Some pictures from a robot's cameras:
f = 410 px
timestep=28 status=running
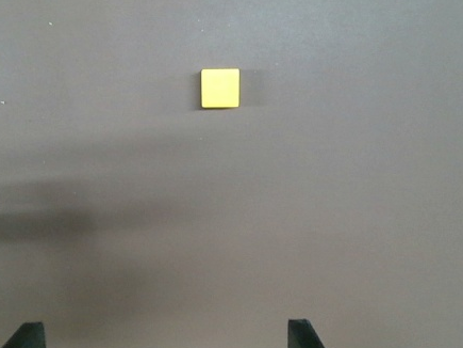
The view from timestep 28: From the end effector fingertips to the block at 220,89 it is 16.7 in.
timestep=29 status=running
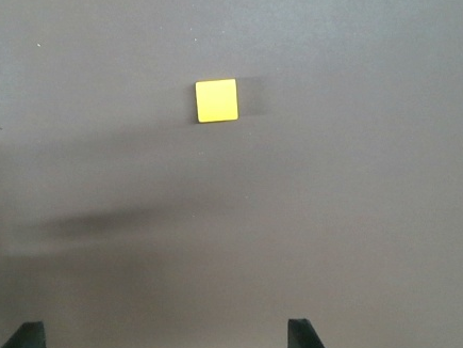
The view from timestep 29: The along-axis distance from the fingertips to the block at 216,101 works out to 14.4 in.
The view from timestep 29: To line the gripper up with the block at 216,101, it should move 1.7 in right and 4.4 in up.
